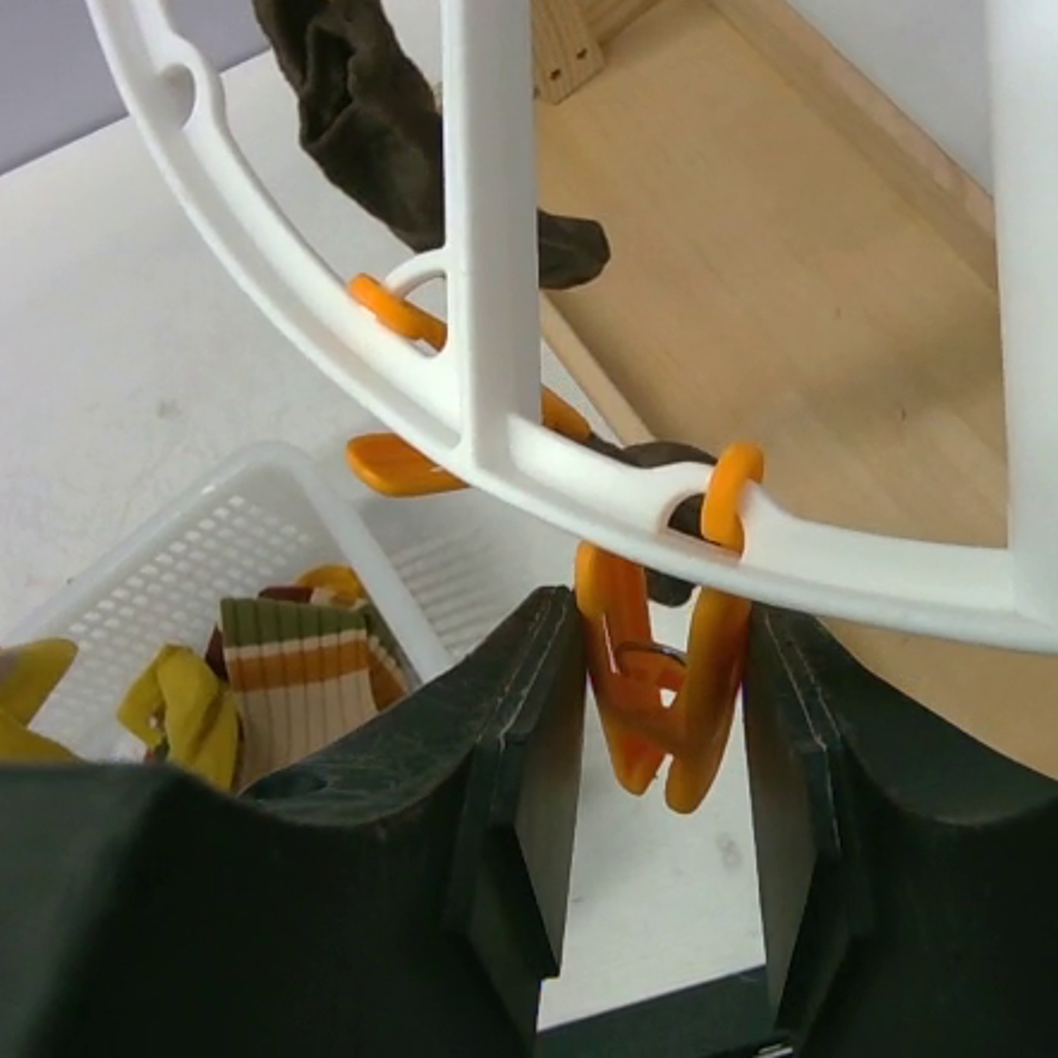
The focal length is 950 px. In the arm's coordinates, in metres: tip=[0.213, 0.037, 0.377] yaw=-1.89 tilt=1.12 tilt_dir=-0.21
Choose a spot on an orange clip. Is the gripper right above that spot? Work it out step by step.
Orange clip: pixel (633, 669)
Spot straight below the gripper: (649, 599)
Offset right in the picture ≈ -0.001 m
Offset up in the picture ≈ -0.011 m
Picture right, in the arm's axes = (cos(yaw), sin(yaw)) = (cos(-1.89), sin(-1.89)) = (-0.314, -0.949)
Picture up, in the arm's axes = (-sin(yaw), cos(yaw)) = (0.949, -0.314)
Move = offset right × picture right + offset up × picture up = -0.001 × (-0.314, -0.949) + (-0.011) × (0.949, -0.314) = (-0.010, 0.004) m
New position = tip + move = (0.213, 0.037) + (-0.010, 0.004) = (0.203, 0.041) m
Length of the move = √((-0.010)² + 0.004²) = 0.011 m
Lined up (within 0.02 m)? 0.011 < 0.02, so yes
